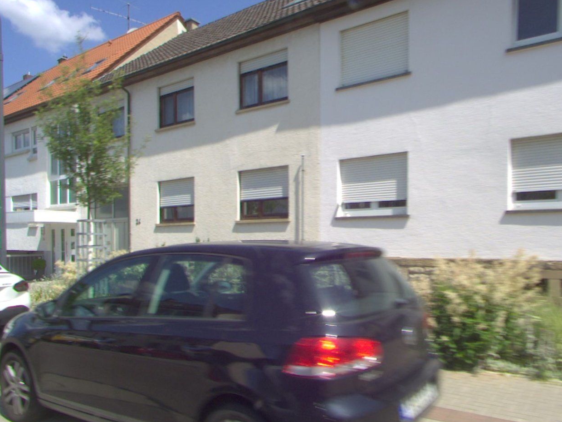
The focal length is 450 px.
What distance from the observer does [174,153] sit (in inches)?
567

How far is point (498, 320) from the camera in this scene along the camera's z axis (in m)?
4.82

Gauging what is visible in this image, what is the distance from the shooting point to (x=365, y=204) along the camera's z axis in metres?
10.5

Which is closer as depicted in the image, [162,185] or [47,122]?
[47,122]

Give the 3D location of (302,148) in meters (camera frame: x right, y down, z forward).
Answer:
(0.56, -1.50, 11.23)

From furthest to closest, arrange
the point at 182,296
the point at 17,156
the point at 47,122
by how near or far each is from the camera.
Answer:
the point at 17,156, the point at 47,122, the point at 182,296

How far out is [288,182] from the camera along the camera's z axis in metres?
11.6

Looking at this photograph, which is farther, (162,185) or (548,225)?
(162,185)

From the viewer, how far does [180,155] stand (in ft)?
46.7

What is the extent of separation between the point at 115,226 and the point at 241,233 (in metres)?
6.52

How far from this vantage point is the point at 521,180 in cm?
806

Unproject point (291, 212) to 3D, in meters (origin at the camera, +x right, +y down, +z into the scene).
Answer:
(0.29, 0.05, 11.36)

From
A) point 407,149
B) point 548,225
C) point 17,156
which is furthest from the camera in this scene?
point 17,156

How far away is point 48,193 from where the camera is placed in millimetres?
19419

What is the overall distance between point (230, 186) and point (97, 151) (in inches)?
245

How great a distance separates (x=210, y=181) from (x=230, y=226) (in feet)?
5.02

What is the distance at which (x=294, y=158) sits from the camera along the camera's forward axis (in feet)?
37.4

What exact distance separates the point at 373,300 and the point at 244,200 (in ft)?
31.9

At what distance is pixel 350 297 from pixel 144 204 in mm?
13368

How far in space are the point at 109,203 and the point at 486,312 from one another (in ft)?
18.1

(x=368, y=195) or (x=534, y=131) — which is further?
(x=368, y=195)

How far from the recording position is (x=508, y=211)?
8.02 m

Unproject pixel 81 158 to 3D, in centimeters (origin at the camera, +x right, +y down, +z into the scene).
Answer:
(-301, -74, 717)
